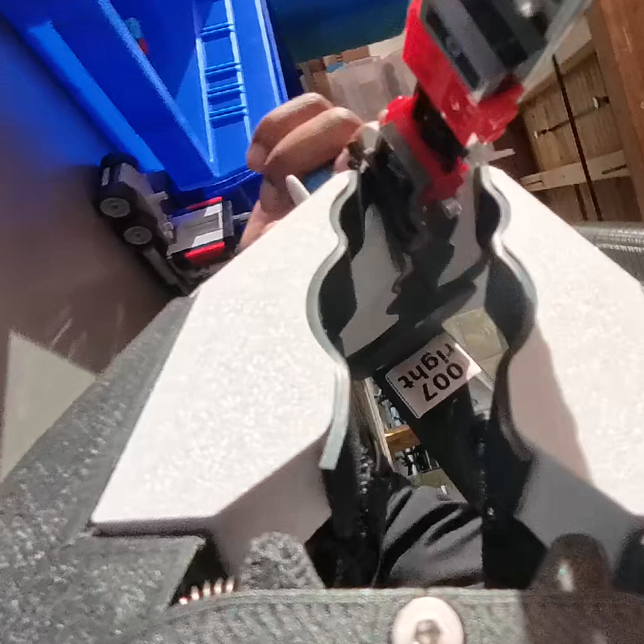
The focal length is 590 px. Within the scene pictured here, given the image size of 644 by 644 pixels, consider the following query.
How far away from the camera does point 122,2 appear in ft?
1.530

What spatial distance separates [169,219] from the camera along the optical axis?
0.391 metres

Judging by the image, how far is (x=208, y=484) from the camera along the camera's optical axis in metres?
0.073

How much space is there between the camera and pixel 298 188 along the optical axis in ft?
0.701

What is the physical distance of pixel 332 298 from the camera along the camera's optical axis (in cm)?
10.3

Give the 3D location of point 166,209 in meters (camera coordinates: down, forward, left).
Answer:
(-0.082, 0.424, 0.103)

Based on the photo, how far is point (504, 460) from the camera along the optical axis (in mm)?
75

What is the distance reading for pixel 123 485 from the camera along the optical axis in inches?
2.95

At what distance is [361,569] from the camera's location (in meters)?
0.363

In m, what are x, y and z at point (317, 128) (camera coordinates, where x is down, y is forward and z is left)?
(-0.081, 0.238, 0.000)

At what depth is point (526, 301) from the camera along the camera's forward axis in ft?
0.299
